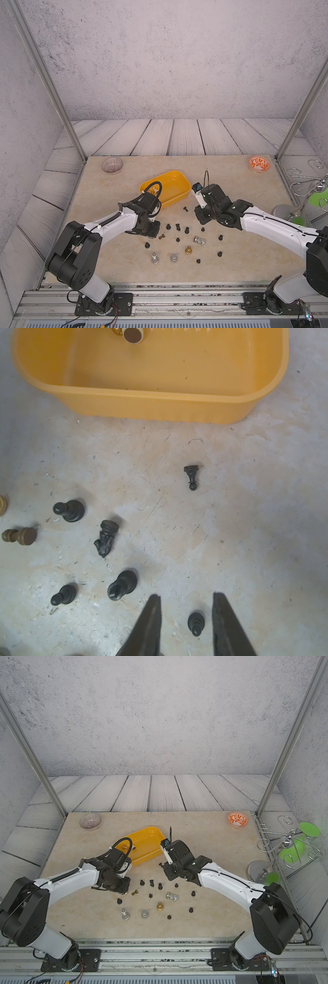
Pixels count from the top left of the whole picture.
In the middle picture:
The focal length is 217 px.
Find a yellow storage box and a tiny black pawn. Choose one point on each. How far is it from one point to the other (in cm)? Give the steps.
Yellow storage box: pixel (149, 403), depth ~ 19.4 cm
Tiny black pawn: pixel (196, 622), depth ~ 19.2 cm
Difference in the image plane ~ 18.6 cm
Depth difference = 19.4 - 19.2 = 0.2 cm
Straight-line distance = sqrt(difference in the image plane**2 + depth difference**2) = sqrt(18.6**2 + 0.2**2) = 18.6 cm
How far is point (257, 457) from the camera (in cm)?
23.4
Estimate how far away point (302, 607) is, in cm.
20.3
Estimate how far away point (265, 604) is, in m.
0.204
